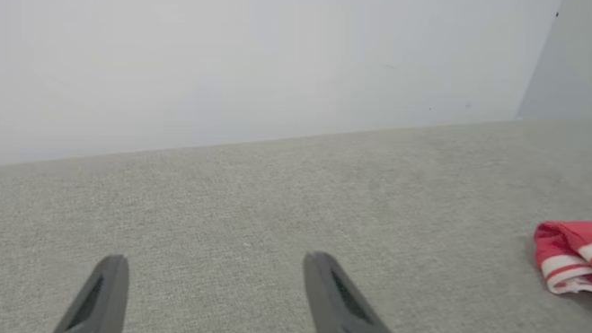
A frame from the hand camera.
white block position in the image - Not in the image
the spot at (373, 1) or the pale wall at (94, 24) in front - The pale wall at (94, 24)
